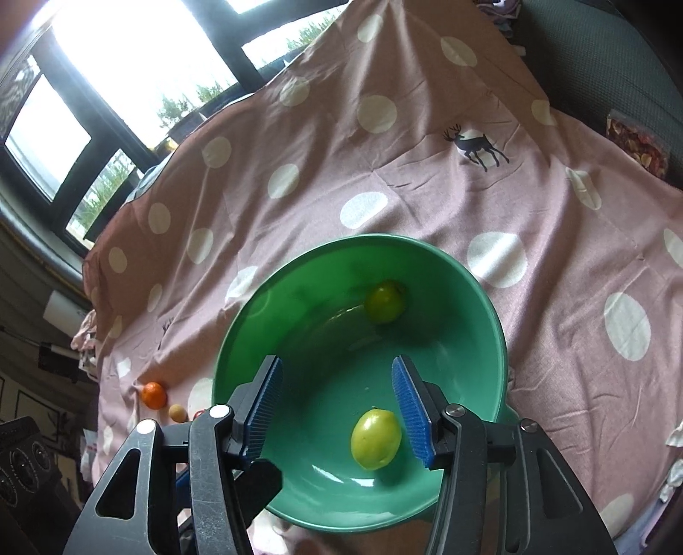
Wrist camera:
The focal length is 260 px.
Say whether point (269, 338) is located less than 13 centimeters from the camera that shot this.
No
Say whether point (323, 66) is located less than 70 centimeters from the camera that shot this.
Yes
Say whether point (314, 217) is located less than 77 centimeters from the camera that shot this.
Yes
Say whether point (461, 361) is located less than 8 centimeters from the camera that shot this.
No
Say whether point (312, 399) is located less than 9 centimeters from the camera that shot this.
No
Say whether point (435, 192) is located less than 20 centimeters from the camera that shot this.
No
